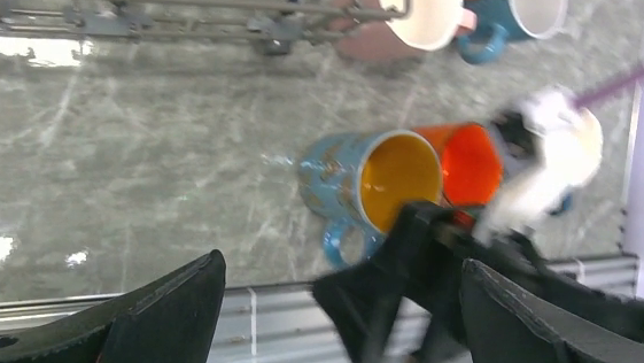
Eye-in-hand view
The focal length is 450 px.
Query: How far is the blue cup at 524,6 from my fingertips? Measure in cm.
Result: ~42.1 centimetres
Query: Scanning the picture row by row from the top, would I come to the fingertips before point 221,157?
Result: no
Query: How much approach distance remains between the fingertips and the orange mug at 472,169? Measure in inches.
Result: ~10.4 inches
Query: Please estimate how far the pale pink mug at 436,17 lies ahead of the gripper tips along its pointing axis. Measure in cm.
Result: ~28.3 centimetres
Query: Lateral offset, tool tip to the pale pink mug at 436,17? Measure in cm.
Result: 6.6 centimetres to the right
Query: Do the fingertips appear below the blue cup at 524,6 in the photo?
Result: yes
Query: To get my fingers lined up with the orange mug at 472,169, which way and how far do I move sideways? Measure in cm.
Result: 12.3 centimetres to the right
